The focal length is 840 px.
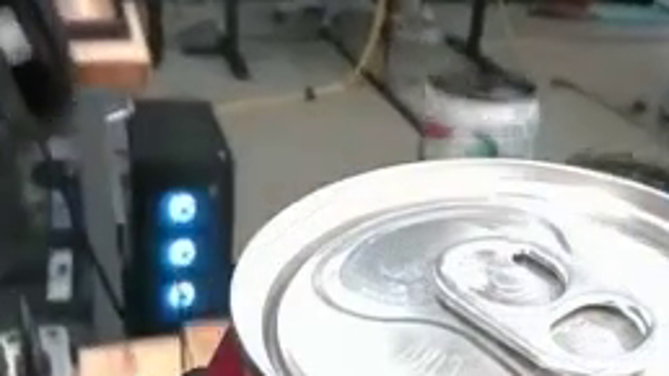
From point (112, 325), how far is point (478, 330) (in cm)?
174.6

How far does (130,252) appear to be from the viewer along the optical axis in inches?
80.75

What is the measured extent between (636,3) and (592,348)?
18.665 feet

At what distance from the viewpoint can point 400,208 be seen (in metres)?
0.083

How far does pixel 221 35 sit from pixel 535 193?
14.398 feet

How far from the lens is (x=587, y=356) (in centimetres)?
6.7

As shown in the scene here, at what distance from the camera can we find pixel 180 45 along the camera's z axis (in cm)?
443.7

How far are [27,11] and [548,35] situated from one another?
5.033 metres

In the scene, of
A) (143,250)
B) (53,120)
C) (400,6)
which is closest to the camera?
(53,120)

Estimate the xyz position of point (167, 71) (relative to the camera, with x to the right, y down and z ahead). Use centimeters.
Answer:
(-77.8, -54.4, 416.9)

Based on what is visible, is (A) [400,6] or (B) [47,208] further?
(A) [400,6]

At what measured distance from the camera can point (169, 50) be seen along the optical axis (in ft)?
14.498

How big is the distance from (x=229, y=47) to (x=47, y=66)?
4044mm

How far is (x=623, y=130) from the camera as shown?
363.9 centimetres

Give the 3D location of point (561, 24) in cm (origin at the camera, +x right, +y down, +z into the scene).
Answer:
(138.9, -99.1, 512.5)

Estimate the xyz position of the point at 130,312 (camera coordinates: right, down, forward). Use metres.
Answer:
(-0.487, 0.304, 2.082)

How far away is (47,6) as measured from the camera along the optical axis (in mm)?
247

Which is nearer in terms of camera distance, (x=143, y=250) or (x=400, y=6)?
(x=143, y=250)

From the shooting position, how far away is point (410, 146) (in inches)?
135.99

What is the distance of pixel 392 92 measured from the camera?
4.050 meters

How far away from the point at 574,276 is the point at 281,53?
4.545m

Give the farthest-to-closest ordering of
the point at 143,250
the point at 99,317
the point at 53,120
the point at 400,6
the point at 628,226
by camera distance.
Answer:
the point at 400,6, the point at 143,250, the point at 99,317, the point at 53,120, the point at 628,226
